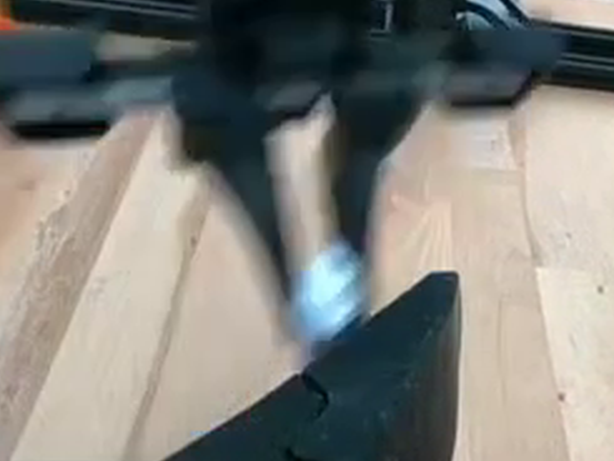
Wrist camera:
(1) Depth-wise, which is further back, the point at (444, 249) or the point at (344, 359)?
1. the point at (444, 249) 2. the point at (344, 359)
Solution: 1
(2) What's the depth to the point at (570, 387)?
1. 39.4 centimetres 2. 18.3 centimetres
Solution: 1
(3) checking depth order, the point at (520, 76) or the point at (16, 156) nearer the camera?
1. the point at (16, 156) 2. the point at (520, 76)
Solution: 2
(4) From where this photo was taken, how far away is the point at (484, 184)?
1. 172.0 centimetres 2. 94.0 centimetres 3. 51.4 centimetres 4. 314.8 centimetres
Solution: 3
